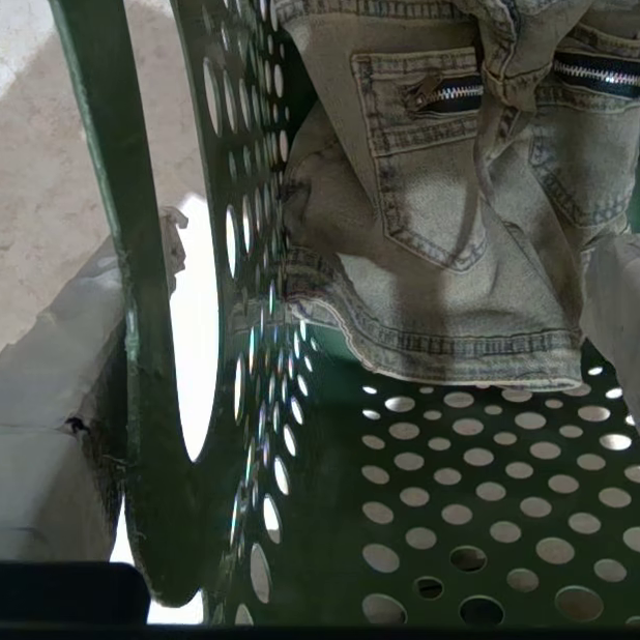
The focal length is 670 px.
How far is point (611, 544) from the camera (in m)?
0.241
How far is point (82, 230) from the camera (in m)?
0.452
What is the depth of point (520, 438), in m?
0.316
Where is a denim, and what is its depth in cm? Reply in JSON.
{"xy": [437, 17], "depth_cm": 31.8}
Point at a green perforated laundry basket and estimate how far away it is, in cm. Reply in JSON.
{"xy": [382, 501], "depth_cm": 26.7}
